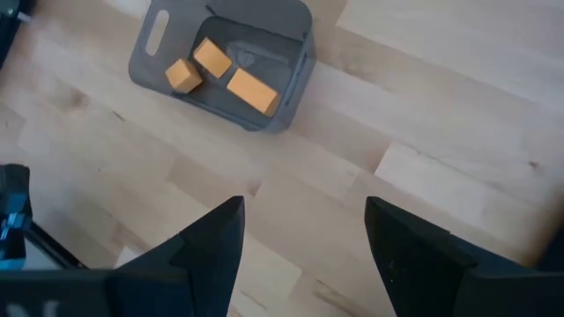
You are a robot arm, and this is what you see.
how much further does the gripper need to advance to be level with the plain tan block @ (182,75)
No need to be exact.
29 cm
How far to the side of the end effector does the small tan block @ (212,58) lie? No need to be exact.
10 cm to the left
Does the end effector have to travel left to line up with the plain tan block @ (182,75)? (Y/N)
Y
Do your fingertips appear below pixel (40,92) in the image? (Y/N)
Y
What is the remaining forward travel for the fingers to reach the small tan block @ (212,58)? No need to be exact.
30 cm
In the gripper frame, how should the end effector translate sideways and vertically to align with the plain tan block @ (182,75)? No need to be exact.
14 cm to the left, 3 cm up
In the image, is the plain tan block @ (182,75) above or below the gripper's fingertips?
above
